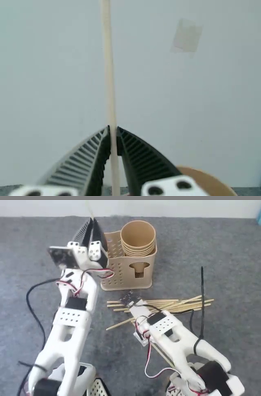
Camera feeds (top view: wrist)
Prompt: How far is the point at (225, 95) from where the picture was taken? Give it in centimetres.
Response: 40.4

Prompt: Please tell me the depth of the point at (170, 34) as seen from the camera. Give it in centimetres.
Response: 34.1

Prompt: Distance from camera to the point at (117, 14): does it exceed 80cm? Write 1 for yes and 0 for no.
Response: 0

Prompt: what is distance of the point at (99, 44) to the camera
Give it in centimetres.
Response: 32.6

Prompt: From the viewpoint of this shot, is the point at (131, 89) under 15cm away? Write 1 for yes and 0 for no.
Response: 0

